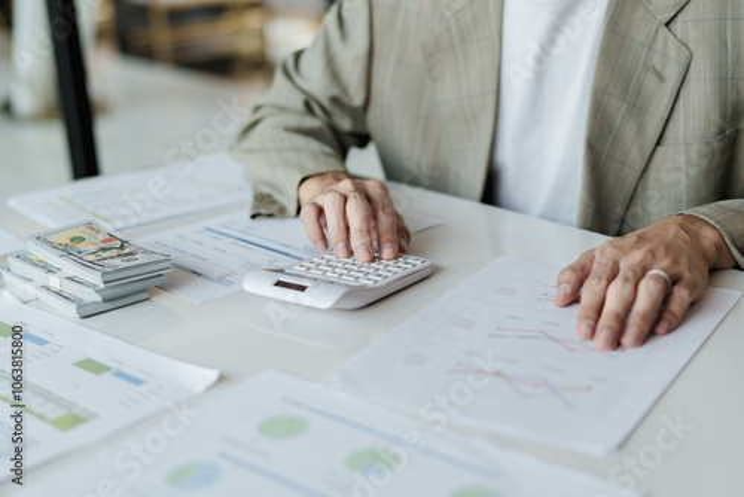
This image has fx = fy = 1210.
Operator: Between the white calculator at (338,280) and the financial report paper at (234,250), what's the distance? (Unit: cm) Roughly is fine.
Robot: 16 cm
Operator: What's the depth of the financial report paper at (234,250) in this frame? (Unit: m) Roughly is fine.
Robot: 1.15 m
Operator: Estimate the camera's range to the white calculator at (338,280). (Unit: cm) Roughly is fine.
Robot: 103 cm
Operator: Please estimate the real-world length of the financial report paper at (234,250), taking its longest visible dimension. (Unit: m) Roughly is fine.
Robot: 0.28 m
